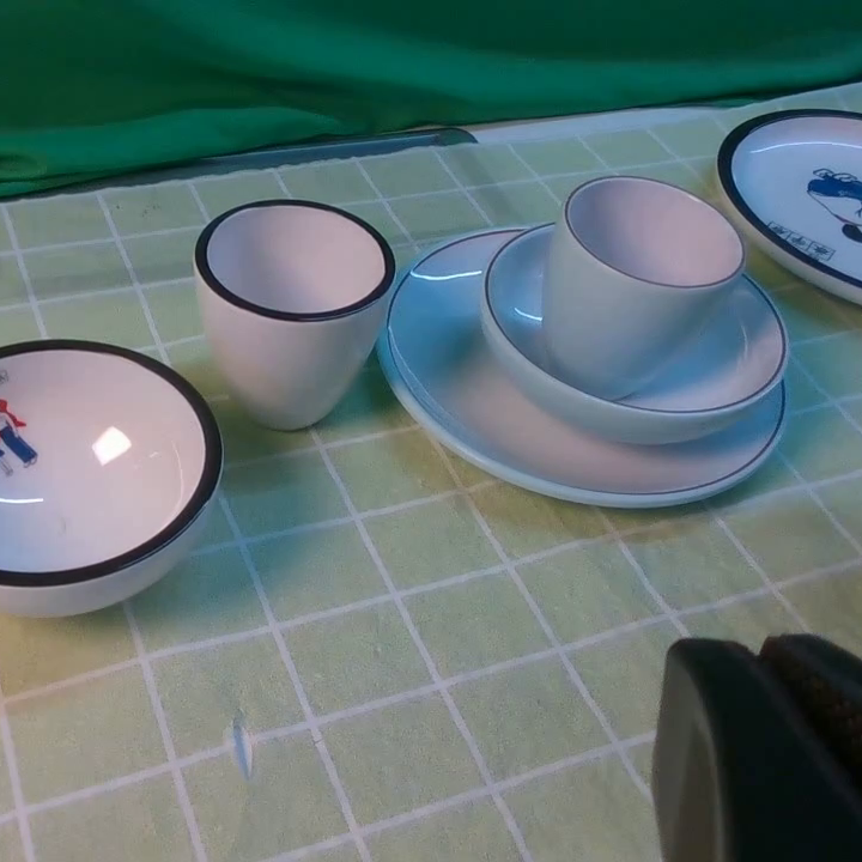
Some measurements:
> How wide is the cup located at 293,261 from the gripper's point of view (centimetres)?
6.9 centimetres.
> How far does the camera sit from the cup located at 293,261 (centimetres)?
44.1 centimetres.
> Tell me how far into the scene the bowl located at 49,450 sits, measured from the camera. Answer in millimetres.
411 millimetres.
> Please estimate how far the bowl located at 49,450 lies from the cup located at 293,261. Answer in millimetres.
123 millimetres.
